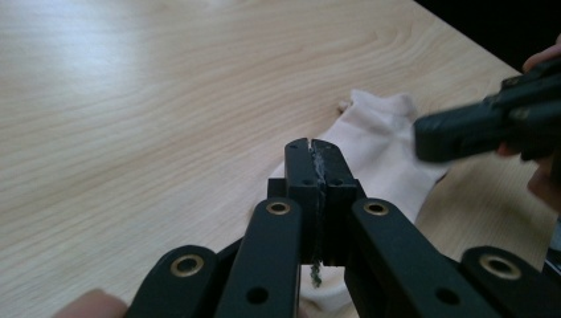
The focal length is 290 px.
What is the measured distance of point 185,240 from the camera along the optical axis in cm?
13.6

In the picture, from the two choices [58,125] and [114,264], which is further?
[58,125]

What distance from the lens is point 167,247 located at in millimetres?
131

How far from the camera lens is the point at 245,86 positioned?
21.8 cm

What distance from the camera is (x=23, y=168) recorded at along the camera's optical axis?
5.24 inches

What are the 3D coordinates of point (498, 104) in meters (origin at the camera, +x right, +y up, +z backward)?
(0.109, 0.027, -0.142)

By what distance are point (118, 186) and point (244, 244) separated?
0.357 ft

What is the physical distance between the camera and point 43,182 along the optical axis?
0.434 ft

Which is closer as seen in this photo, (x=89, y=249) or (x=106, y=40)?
(x=89, y=249)

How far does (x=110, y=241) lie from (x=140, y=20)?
0.186m

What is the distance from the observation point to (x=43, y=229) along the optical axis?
120 mm

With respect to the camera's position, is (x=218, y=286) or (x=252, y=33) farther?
(x=252, y=33)

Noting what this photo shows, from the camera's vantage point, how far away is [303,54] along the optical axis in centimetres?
27.3

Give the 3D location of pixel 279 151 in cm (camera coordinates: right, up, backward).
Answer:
(0.0, 0.4, -18.8)

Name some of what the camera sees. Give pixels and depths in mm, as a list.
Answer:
- sock (384, 145): 213 mm

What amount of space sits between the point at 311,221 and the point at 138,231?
91 mm

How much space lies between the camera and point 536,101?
14.0 centimetres

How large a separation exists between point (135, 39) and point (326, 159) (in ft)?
0.634
